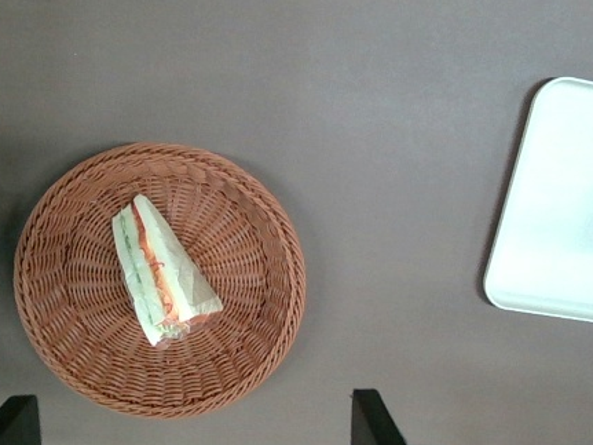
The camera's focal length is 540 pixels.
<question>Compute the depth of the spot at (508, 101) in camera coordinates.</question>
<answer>59cm.</answer>
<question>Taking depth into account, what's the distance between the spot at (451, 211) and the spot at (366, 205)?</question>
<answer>approx 10cm</answer>
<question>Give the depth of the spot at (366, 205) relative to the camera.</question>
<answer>60cm, roughly.</answer>
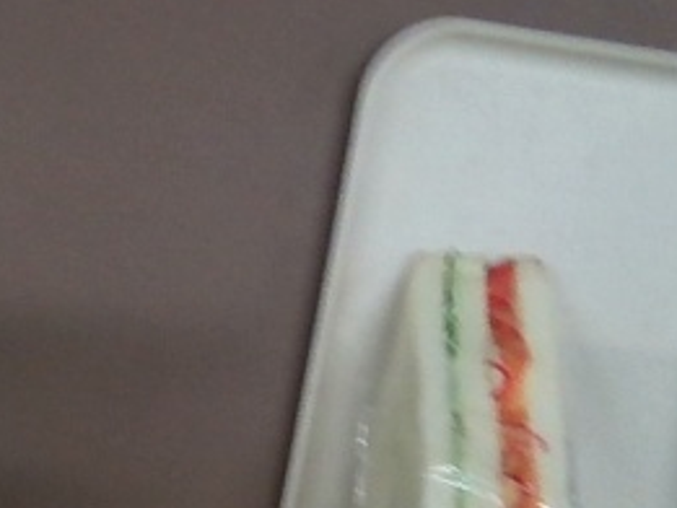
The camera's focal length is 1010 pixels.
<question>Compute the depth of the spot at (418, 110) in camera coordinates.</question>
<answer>40cm.</answer>
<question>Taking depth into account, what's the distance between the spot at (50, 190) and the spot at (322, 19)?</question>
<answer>approx 12cm</answer>
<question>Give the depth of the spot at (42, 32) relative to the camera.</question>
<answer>39cm, roughly.</answer>
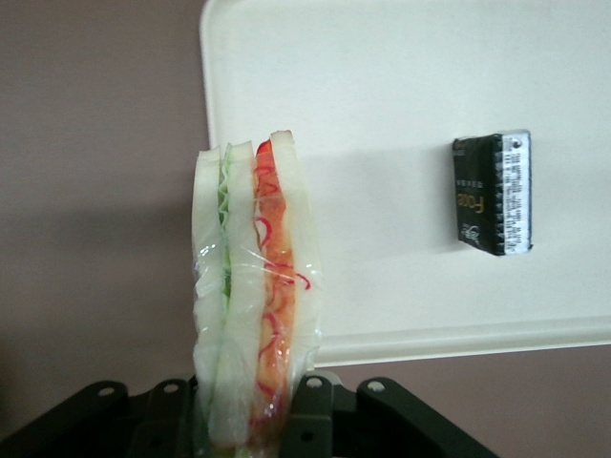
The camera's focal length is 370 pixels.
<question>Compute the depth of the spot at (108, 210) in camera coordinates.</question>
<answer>26cm.</answer>
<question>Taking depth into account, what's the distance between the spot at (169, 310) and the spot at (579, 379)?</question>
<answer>approx 34cm</answer>
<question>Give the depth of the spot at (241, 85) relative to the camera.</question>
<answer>25cm, roughly.</answer>
